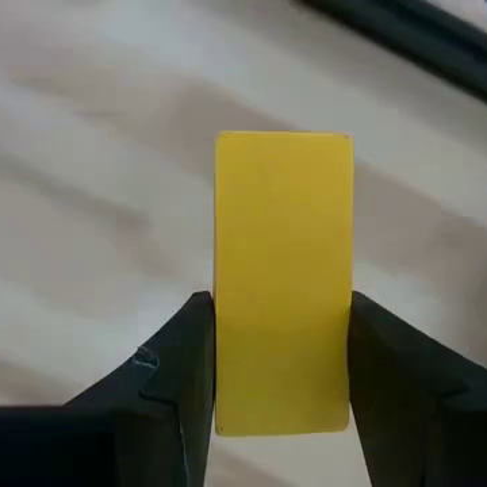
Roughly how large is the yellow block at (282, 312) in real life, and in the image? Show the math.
True size ~ 6.4 cm
Edges: (281, 432), (284, 132)
Apparent size = sqrt((284 - 281)**2 + (432 - 132)**2) = 300 px
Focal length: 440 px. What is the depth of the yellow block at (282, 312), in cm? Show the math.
Distance = focal length * true size / apparent size = 440 * 6.4 / 300 = 9.4 cm
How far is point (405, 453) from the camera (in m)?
0.071
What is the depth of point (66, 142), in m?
0.211
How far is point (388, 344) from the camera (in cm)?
7.7
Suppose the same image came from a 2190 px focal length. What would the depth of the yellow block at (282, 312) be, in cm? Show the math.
Distance = focal length * true size / apparent size = 2190 * 6.4 / 300 = 46.7 cm
